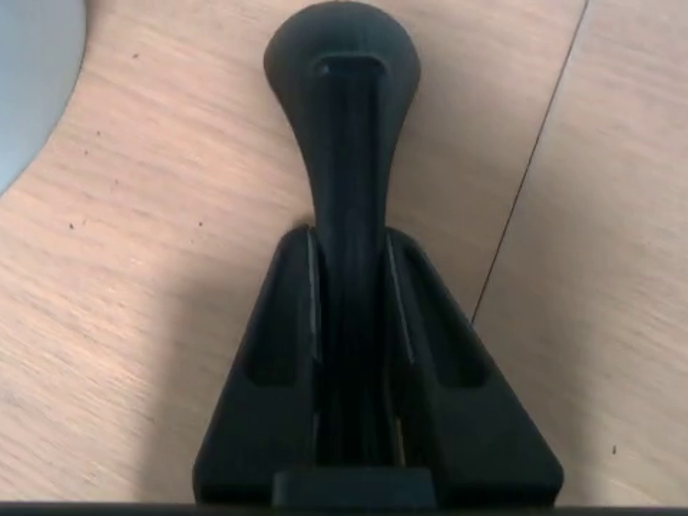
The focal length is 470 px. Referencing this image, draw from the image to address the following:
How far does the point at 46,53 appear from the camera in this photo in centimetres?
13.0

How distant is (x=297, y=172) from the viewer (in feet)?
0.45

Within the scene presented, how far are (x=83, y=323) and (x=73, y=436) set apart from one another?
0.03 m

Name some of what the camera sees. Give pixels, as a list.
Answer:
- handle (344, 86)

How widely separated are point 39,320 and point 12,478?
43mm

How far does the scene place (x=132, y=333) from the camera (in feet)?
0.42

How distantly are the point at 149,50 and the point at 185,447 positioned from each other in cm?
12.3

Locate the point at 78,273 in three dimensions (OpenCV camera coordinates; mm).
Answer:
(-78, 4, 132)

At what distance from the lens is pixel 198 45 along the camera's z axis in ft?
0.48

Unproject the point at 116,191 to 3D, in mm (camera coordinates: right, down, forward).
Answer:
(-69, -20, 137)

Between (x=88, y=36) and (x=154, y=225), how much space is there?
70 mm

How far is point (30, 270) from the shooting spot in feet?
0.43

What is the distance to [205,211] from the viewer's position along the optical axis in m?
0.14

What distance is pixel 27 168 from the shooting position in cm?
13.7

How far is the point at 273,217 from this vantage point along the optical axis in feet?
0.44
